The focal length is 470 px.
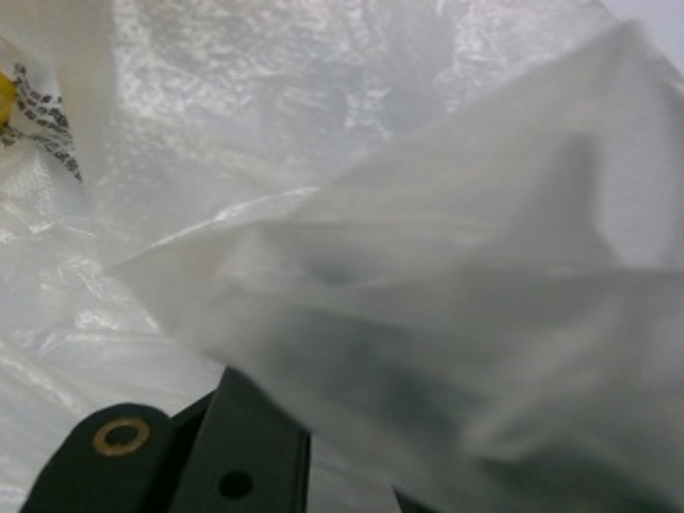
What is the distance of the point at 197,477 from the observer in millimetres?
44

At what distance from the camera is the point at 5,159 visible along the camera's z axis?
0.438 feet

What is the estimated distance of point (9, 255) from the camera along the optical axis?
10.5 cm

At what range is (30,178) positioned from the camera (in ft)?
0.385

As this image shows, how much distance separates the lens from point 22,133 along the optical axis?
0.449 feet

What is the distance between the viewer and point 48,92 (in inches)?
5.16

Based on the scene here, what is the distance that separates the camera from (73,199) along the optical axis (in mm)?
115

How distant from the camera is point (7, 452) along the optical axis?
0.273 ft

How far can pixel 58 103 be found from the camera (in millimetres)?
127
